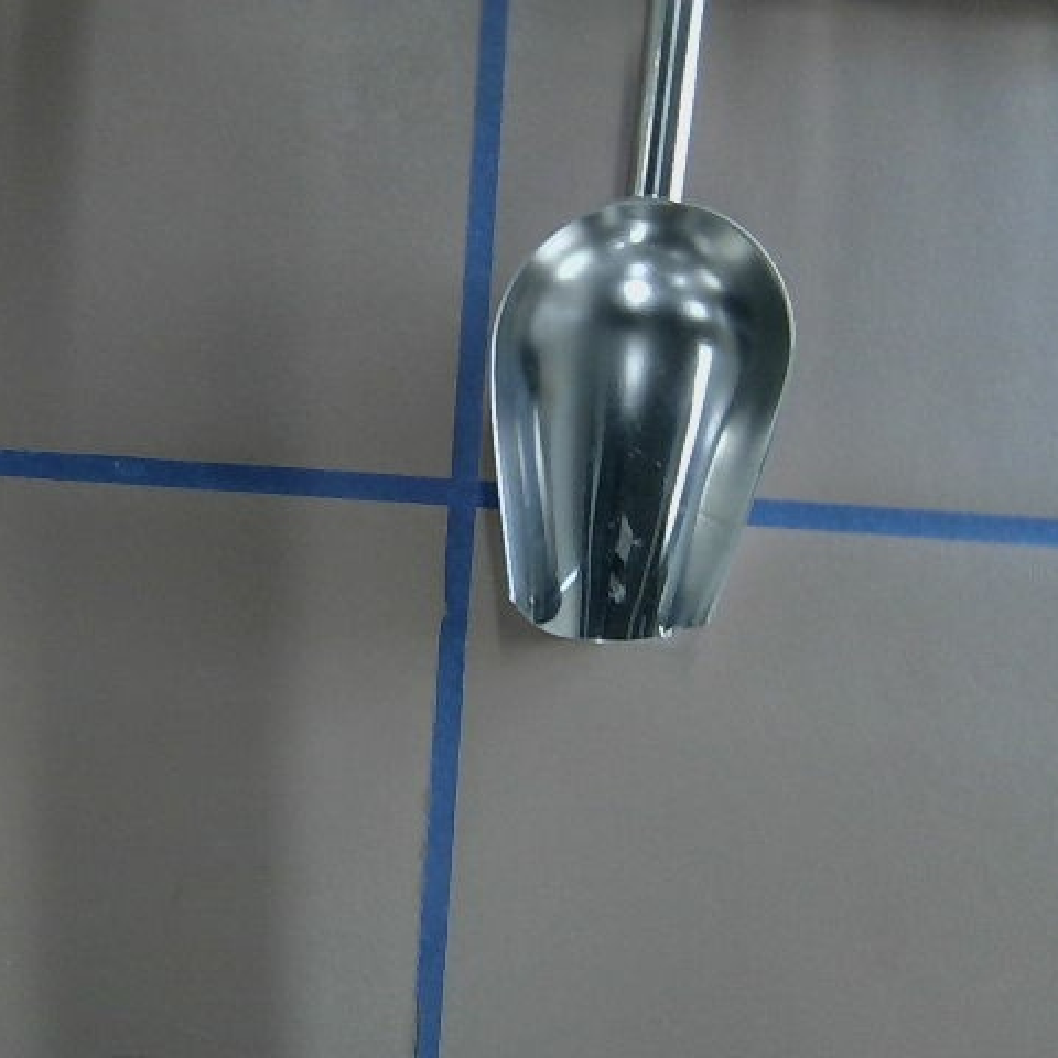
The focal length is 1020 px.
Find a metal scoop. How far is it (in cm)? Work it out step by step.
Position in the image: (642, 422)
Edges: (494, 320), (792, 320)
Size in the image = 792 - 494 = 298 px
Actual size ~ 9.5 cm
Distance from the camera = focal length * actual size / size in the image = 1020 * 9.5 / 298 = 32.5 cm
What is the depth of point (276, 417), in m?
0.371
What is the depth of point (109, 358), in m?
0.372
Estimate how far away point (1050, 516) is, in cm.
36.6
